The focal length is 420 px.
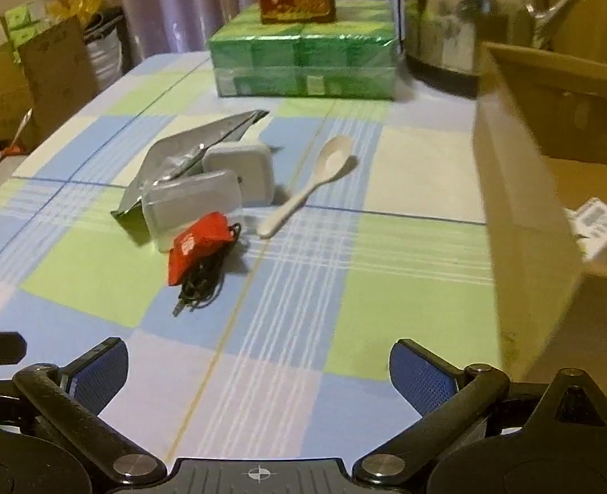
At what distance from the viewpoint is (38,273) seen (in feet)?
1.13

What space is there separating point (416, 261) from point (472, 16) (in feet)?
1.30

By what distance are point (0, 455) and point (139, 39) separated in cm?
182.1

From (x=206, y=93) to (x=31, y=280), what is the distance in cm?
39.6

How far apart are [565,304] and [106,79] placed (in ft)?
5.46

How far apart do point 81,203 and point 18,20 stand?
1239mm

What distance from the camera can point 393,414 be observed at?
0.24 m

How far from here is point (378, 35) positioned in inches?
19.35

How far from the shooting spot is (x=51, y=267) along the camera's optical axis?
350 millimetres

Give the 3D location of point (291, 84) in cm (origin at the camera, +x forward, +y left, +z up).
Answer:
(55.5, 1.3, 22.4)

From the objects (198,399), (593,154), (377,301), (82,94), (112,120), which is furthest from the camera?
(82,94)

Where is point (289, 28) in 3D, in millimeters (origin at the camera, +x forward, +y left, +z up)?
(534, 14, 302)

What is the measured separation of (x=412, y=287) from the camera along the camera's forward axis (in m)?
0.32

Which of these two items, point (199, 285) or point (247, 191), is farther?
point (247, 191)

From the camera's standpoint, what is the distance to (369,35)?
0.49 m

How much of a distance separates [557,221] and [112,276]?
33.2 centimetres

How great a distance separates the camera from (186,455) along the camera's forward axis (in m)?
0.23

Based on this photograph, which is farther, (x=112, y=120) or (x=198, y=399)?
(x=112, y=120)

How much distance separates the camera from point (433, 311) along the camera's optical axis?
0.979 ft

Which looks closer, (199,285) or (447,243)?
(199,285)

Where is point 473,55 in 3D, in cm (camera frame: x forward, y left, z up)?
(52.6, -24.9, 26.9)

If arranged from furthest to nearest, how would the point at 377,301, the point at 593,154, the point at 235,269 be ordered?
the point at 593,154 → the point at 235,269 → the point at 377,301

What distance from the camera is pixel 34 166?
500 mm
